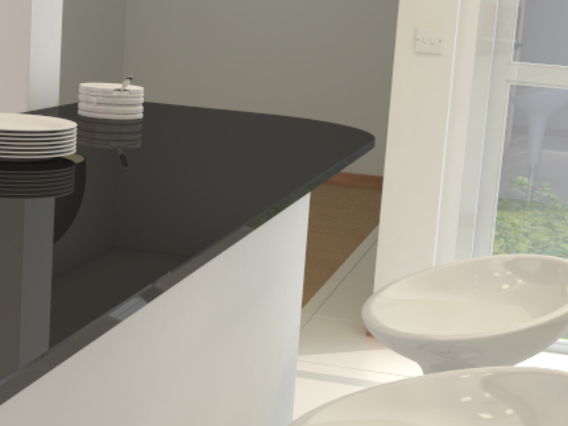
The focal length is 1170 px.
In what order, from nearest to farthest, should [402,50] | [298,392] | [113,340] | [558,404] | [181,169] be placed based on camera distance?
[113,340] < [558,404] < [181,169] < [298,392] < [402,50]

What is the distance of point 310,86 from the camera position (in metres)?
9.45

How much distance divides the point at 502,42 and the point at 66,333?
4343mm

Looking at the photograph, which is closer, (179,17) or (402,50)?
(402,50)

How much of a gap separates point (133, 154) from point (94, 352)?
28.5 inches

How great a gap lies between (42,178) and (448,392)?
2.24ft

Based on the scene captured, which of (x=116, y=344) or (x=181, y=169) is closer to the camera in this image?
(x=116, y=344)

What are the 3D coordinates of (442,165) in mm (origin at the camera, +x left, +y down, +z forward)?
(-691, -207, 5086)

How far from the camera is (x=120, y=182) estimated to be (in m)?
1.71

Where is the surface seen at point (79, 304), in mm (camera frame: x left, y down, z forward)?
(186, 83, 1064)

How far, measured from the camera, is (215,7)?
9524 mm

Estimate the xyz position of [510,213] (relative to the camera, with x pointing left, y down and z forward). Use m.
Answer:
(-1.01, 0.00, 5.21)

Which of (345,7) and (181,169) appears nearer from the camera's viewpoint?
(181,169)

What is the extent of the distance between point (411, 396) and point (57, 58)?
1.27 metres

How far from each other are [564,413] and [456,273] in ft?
2.89

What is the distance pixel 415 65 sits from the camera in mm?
5041

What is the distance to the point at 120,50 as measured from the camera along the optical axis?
9.70 m

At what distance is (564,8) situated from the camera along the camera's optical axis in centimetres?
501

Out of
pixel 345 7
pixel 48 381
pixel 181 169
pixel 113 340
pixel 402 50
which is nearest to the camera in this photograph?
pixel 48 381

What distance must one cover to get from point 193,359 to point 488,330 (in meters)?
0.77

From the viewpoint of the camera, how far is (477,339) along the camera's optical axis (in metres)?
2.06

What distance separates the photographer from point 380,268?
5230 mm

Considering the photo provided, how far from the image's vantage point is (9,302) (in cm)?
105
